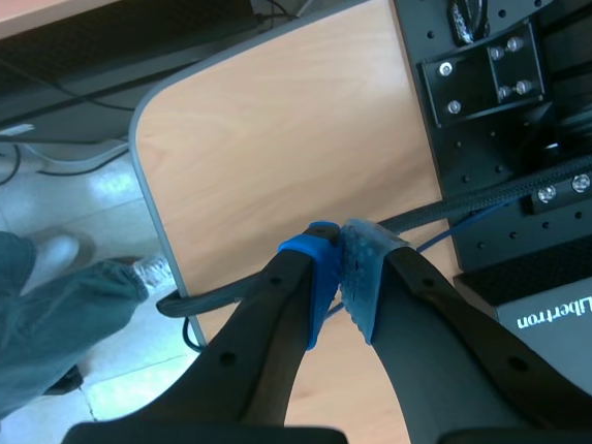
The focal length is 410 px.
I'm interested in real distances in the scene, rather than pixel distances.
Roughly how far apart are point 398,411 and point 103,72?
507 mm

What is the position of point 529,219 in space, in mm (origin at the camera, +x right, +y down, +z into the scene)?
(198, -2, 339)

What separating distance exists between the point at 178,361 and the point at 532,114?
42.33 inches

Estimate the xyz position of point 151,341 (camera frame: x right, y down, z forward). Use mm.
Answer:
(-400, 331, 1127)

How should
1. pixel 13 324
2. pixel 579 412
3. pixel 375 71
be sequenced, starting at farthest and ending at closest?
pixel 13 324
pixel 375 71
pixel 579 412

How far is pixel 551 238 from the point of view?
0.342 metres

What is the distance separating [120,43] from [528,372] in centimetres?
53.9

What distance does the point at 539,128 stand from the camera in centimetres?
31.0

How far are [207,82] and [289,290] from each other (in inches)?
10.96

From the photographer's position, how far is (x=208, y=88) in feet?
1.072

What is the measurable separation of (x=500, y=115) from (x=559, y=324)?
0.546ft

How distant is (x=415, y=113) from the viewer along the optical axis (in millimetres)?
333

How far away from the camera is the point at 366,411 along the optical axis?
372mm

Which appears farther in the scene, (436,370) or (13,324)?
(13,324)

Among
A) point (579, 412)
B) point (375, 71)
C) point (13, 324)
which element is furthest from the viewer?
point (13, 324)

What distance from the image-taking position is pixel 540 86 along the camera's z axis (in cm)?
26.4

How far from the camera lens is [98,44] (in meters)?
0.478

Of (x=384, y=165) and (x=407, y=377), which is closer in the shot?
(x=407, y=377)

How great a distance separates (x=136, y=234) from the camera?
1.097 m

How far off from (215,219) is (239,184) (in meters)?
0.036

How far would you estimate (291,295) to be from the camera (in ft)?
0.286

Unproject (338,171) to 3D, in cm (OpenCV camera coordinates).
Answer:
(3.5, -4.2, 33.8)

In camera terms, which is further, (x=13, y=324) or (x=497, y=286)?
(x=13, y=324)
